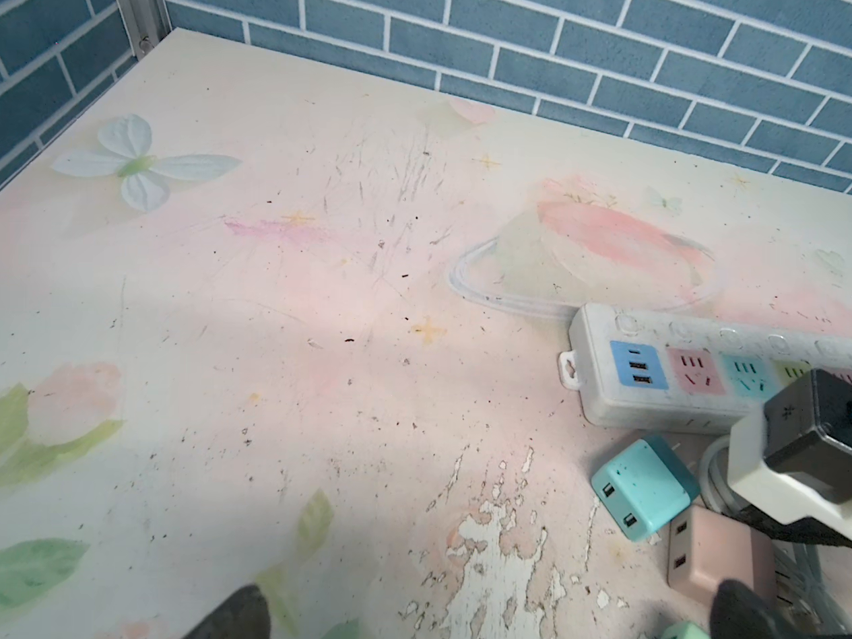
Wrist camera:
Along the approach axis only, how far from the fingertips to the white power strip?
7.6 in
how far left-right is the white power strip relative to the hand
right 4.4 in
